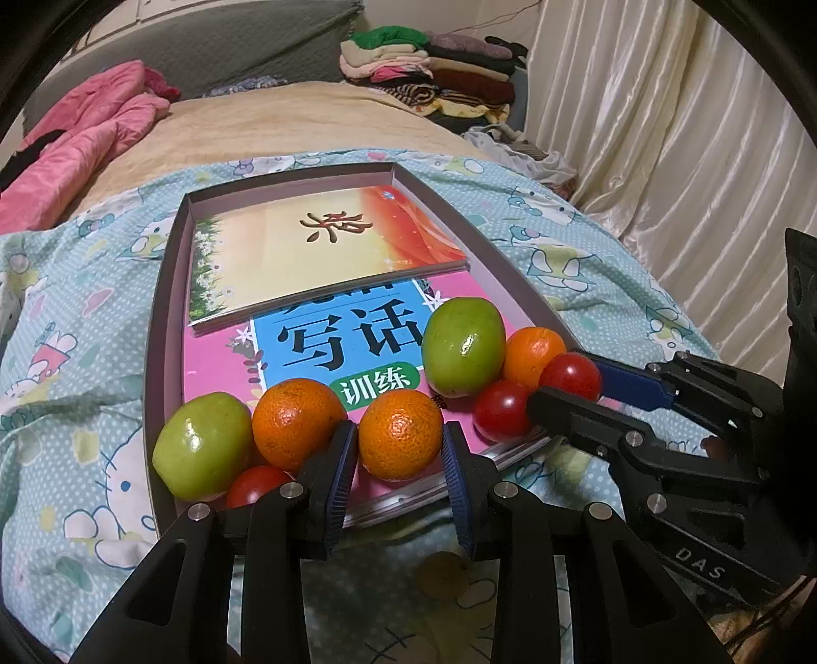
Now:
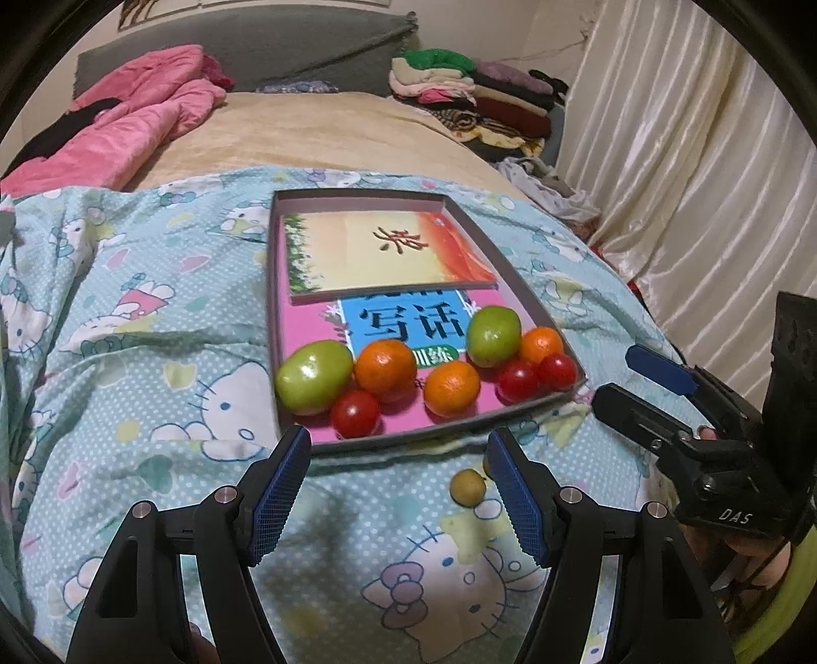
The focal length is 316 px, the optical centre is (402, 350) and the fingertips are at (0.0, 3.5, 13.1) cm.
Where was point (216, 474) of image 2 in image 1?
[120, 577]
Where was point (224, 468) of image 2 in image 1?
[123, 573]
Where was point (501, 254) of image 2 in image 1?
[471, 225]
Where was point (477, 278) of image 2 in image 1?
[440, 259]
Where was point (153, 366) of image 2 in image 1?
[62, 437]
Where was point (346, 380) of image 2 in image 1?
[243, 449]
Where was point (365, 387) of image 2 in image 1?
[267, 459]
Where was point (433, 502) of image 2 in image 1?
[397, 596]
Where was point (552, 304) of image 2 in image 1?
[543, 281]
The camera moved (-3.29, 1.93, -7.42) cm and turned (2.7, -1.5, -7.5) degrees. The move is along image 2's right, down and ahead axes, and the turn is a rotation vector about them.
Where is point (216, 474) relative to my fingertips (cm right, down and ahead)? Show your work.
In image 1: (120, 577)
Lens distortion: too large to triangulate
Depth by eye: about 13.9 cm
Right of the camera: about -10.0 cm
Down from the camera: about 6.7 cm
Offset = (right, down, depth) - fingertips = (-10.0, 6.7, 13.9) - (0.0, 3.5, 13.1) = (-10.0, 3.2, 0.8) cm
Is that point where the fingertips would close? no
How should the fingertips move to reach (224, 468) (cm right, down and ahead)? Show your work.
In image 1: (123, 573)
Lens distortion: too large to triangulate
Depth by eye: about 13.9 cm
Right of the camera: about -9.4 cm
Down from the camera: about 6.3 cm
Offset = (right, down, depth) - fingertips = (-9.4, 6.3, 13.9) - (0.0, 3.5, 13.1) = (-9.4, 2.8, 0.8) cm
Is that point where the fingertips would close? no
